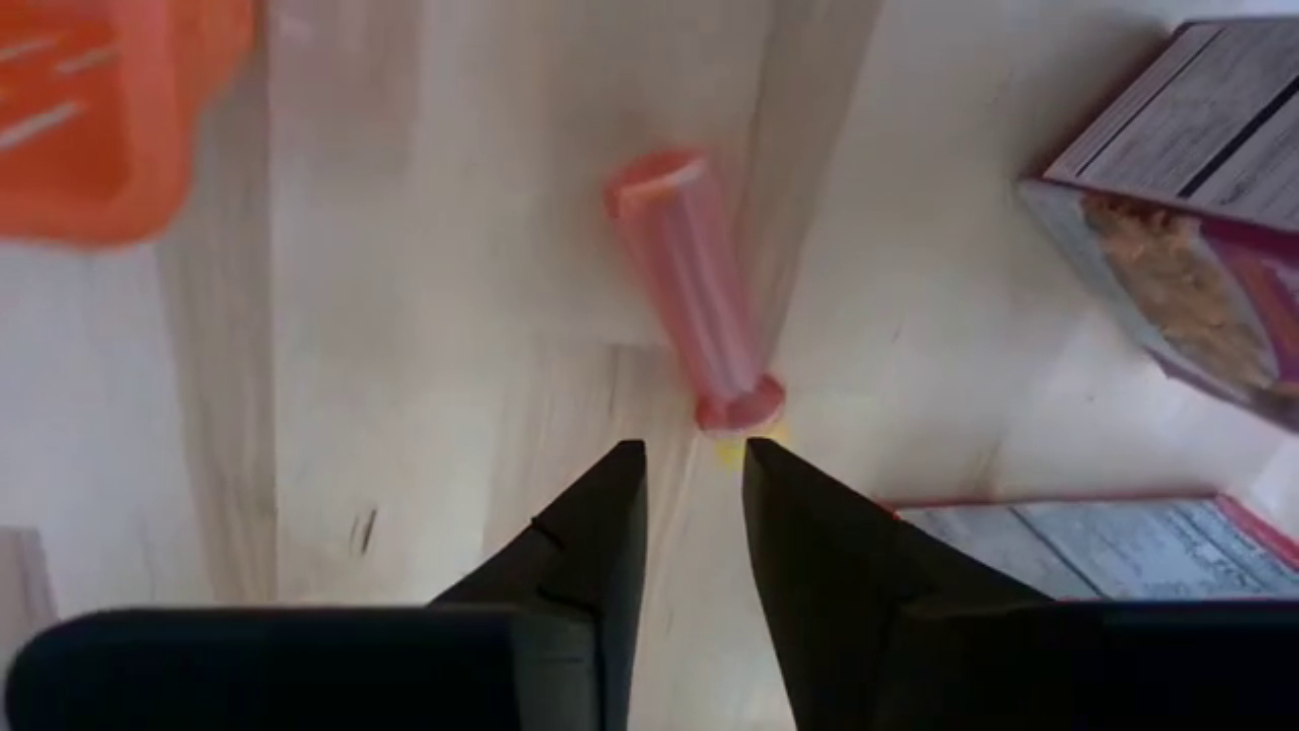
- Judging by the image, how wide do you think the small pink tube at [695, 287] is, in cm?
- 1.9cm
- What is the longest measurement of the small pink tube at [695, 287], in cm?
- 6.2cm
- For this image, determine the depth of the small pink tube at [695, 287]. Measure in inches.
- 5.1in
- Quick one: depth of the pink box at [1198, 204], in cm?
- 10.5cm
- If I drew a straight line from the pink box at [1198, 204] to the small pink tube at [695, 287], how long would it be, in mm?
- 84mm
